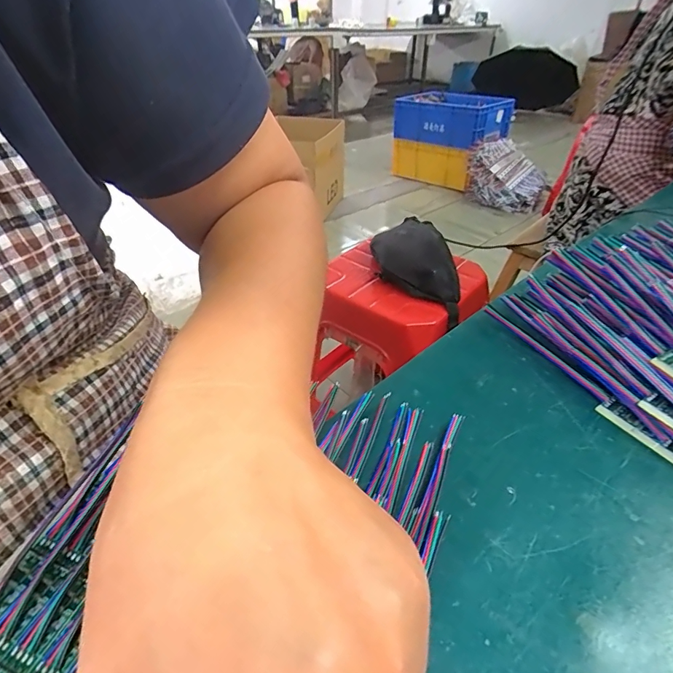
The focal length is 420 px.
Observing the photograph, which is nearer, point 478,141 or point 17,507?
point 17,507

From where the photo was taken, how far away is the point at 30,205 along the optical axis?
138 millimetres

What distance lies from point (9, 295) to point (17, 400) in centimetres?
7.2

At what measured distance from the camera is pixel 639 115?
76.5 cm

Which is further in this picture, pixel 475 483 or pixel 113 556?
pixel 475 483

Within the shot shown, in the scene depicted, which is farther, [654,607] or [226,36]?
[226,36]

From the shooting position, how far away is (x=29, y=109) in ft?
0.45

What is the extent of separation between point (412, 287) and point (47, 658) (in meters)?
0.68

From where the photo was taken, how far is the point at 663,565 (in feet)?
0.57

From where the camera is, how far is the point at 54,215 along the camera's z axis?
146 millimetres

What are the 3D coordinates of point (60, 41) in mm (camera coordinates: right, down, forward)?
(-93, -99, 140)

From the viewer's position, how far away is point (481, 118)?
7.490ft

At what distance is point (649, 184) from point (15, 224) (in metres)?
0.94

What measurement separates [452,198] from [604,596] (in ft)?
8.39

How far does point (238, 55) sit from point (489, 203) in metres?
2.43

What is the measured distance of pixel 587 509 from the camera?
19.4 cm

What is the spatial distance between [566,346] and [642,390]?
0.154ft

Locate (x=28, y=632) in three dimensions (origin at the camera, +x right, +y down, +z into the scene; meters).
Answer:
(-0.113, 0.109, 0.153)

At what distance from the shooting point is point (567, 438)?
0.22 metres

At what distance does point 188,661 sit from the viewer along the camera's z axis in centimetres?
8.1

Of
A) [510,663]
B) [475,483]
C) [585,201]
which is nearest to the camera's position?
[510,663]

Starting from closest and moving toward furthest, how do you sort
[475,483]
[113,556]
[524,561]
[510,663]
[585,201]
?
[113,556] < [510,663] < [524,561] < [475,483] < [585,201]

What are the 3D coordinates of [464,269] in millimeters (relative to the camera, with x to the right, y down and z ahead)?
(254, -132, 825)
